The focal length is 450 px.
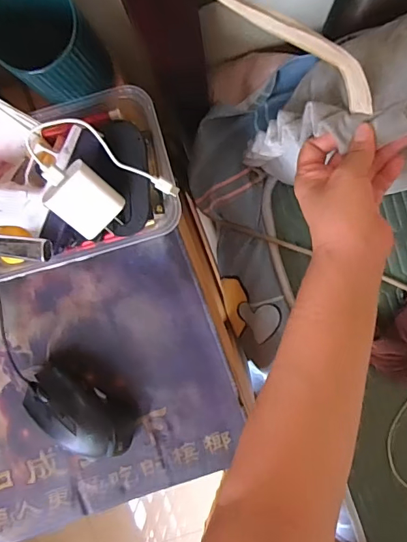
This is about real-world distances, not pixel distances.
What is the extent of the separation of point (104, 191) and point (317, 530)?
30.3 centimetres

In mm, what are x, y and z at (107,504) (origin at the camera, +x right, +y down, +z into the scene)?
(-103, 252, 479)

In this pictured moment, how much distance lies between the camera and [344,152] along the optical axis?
372 mm

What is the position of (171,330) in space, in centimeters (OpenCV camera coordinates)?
(-3.3, 6.3, 47.0)

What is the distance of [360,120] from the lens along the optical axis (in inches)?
14.51

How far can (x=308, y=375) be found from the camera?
306 millimetres

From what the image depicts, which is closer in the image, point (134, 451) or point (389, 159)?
point (389, 159)

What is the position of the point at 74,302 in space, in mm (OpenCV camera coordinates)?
(-133, 33, 469)

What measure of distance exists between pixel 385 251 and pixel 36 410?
1.179 feet

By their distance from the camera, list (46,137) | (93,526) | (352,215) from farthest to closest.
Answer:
(93,526) > (46,137) > (352,215)

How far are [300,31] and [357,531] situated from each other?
0.651 meters

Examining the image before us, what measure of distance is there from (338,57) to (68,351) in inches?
14.75

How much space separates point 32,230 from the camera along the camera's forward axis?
1.379 ft

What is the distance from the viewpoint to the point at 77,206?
0.386 m

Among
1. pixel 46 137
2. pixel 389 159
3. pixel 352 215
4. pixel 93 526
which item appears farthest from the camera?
pixel 93 526

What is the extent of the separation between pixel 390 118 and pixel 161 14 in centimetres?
32.0

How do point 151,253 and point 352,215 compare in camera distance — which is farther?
point 151,253

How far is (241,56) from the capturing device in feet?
2.071

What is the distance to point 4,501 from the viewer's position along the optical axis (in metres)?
0.484

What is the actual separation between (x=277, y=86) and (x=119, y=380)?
1.413 ft

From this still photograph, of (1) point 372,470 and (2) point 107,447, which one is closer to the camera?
(2) point 107,447

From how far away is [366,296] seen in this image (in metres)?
0.330

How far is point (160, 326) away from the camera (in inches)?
18.59
